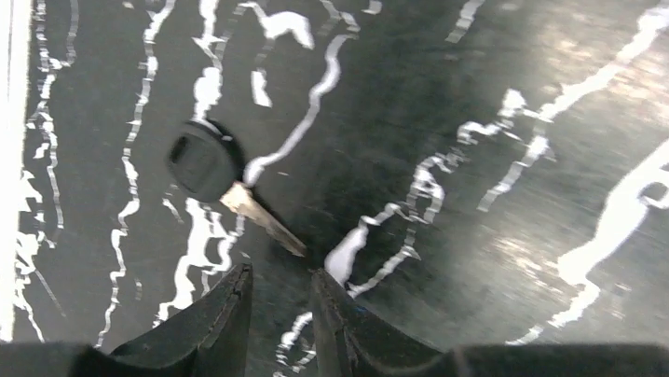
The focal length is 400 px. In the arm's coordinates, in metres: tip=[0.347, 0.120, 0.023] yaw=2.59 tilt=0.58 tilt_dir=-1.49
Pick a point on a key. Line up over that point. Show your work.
Key: at (204, 159)
Going straight down, the gripper lands at: (286, 267)
Error right in the picture ~ -0.031 m
Error up in the picture ~ 0.041 m
Picture right, in the arm's axes = (cos(yaw), sin(yaw)) = (cos(2.59), sin(2.59)) = (-0.852, 0.524)
Picture up, in the arm's axes = (-sin(yaw), cos(yaw)) = (-0.524, -0.852)
Move = error right * picture right + error up * picture up = -0.031 * (-0.852, 0.524) + 0.041 * (-0.524, -0.852) = (0.005, -0.051) m
Target = tip + move = (0.347, 0.120) + (0.005, -0.051) = (0.352, 0.069) m
Length of the move = sqrt(0.005**2 + (-0.051)**2) = 0.051 m
Lined up already (within 0.02 m)? 0.051 >= 0.02, so no
